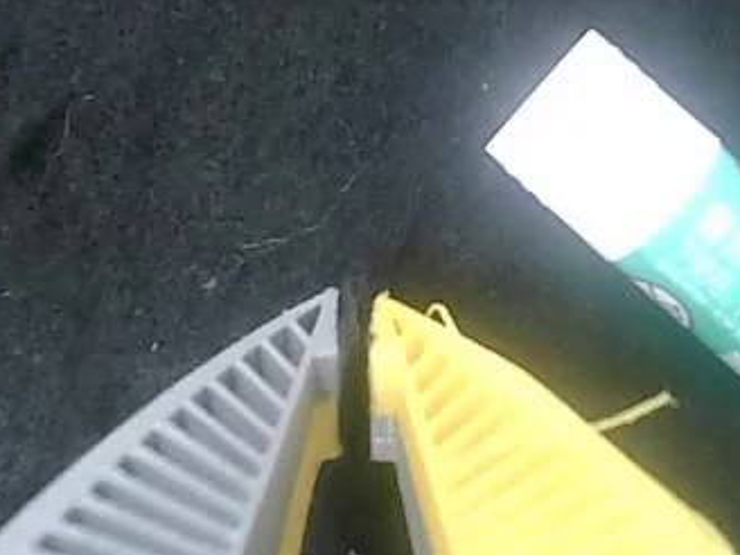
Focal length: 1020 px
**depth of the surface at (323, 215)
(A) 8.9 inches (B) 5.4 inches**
(B) 5.4 inches

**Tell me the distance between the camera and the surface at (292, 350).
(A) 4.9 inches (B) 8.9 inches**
(A) 4.9 inches

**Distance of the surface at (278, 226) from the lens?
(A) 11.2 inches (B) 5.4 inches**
(B) 5.4 inches

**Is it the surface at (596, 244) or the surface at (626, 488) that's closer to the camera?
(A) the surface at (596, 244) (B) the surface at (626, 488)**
(B) the surface at (626, 488)

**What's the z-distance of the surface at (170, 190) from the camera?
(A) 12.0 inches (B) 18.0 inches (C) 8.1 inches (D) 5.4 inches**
(D) 5.4 inches

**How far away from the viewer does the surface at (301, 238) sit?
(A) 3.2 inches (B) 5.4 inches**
(B) 5.4 inches

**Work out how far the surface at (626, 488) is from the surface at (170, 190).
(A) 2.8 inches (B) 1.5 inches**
(A) 2.8 inches

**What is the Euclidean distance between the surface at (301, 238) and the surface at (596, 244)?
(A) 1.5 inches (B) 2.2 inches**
(A) 1.5 inches

